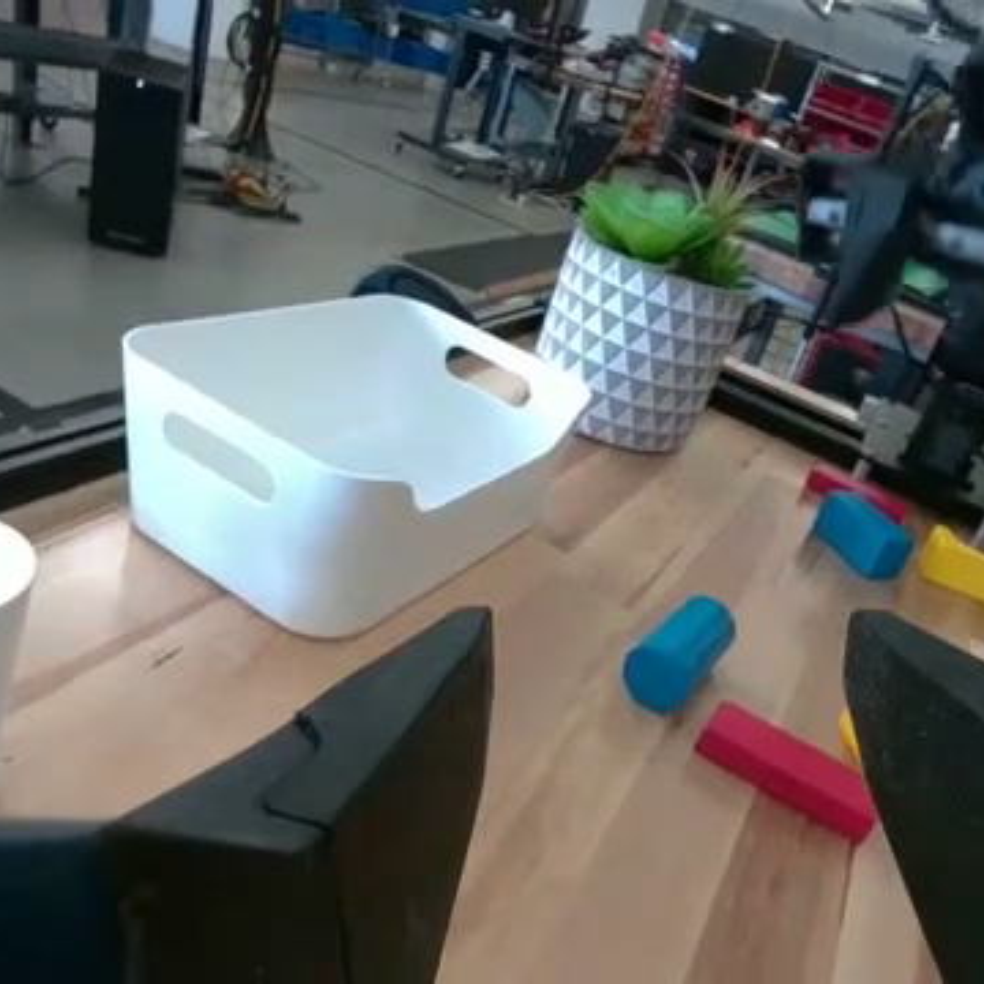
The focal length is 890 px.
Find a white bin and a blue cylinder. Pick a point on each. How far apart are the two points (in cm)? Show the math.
White bin: pixel (266, 490), depth ≈ 34.4 cm
Blue cylinder: pixel (673, 657), depth ≈ 37.8 cm
Gap across the image ≈ 17.6 cm
Depth gap = 37.8 - 34.4 = 3.4 cm
Total distance = √(gap across the image² + depth gap²) = √(17.6² + 3.4²) = 17.9 cm
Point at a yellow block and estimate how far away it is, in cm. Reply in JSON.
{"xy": [960, 569], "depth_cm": 58.8}
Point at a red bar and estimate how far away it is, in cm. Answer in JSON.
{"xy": [747, 747], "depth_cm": 36.1}
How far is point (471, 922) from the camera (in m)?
0.267
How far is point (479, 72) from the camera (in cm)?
474.7
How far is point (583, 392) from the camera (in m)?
0.472
